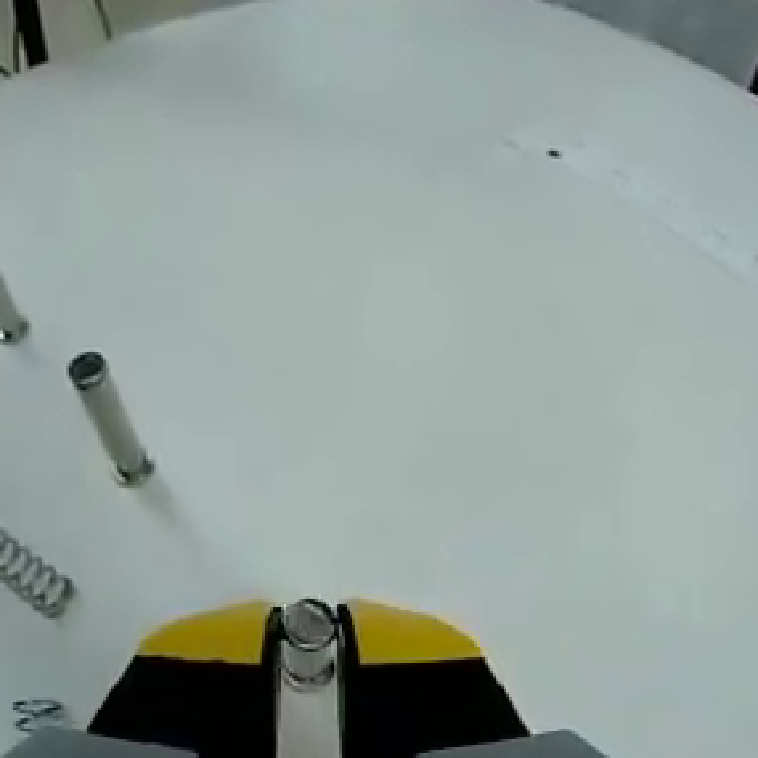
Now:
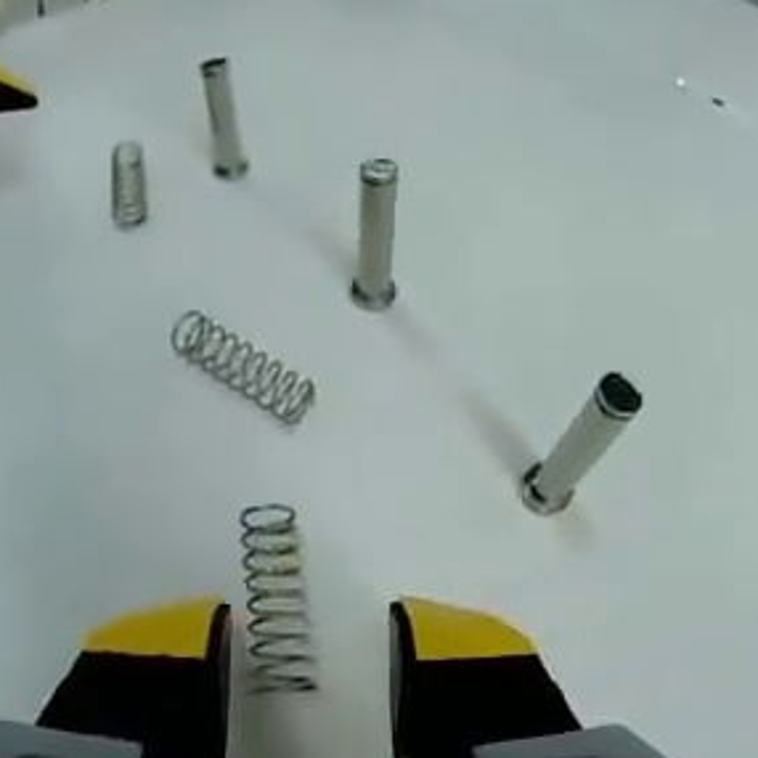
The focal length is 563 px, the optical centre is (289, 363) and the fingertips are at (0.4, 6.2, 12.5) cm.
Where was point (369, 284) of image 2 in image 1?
[123, 463]
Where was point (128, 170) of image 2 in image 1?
out of view
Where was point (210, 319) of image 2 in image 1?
out of view
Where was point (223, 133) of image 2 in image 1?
out of view
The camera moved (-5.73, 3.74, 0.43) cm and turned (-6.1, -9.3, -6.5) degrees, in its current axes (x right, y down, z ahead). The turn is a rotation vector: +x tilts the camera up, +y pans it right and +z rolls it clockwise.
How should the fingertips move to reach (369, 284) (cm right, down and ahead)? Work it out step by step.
Same point in image 1: (123, 463)
Lens distortion: small
Corrected for the turn = (123, 463) rotated by (6.1, 9.3, 6.5) degrees = (213, 386)
Parallax in x = 213 − 369 = -156 px
Pixels from centre = 213 − 289 = -76 px
Depth = (focal length × move right − pixels from centre × move ahead) / parallax = (563 × (-5.73) − (-76) × 0.43) / (-156) = (-3225.99 − (-32.68)) / (-156) = -3193.31 / (-156) = 20.5 cm
Right of the camera = (x − centre x) × depth / focal length = (369 − 289) × 20.5 / 563 = 2.9 cm
Down from the camera = (y − centre y) × depth / focal length = (284 − 363) × 20.5 / 563 = -2.9 cm
Offset = (right, down, depth) − fingertips = (2.9, -2.9, 20.5) − (0.4, 6.2, 12.5) = (2.5, -9.1, 8.0) cm
Between the fingers? no
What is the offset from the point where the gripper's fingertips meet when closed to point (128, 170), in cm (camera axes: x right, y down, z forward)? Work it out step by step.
Same point in image 1: out of view, so can't triangulate
Depth by eye ≈ 25.2 cm
Right of the camera ≈ -7.8 cm
Down from the camera ≈ -9.2 cm
Offset = (right, down, depth) − fingertips = (-7.8, -9.2, 25.2) − (0.4, 6.2, 12.5) = (-8.2, -15.4, 12.7) cm
Between the fingers? no
